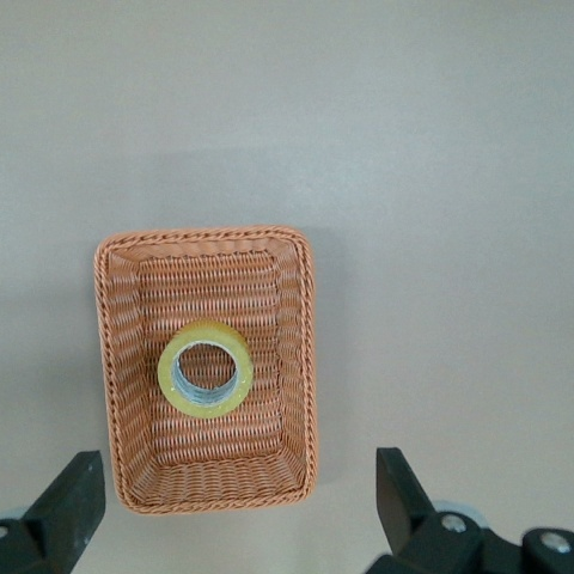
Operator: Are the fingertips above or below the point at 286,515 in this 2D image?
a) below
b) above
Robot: b)
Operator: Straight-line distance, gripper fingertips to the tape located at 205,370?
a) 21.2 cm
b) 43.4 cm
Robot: b)
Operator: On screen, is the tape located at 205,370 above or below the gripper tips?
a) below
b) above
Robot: b)
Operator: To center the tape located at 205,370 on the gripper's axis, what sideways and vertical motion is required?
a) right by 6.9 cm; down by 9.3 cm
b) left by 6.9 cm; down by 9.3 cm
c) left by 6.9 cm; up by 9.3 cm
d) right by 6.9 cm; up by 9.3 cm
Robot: b)
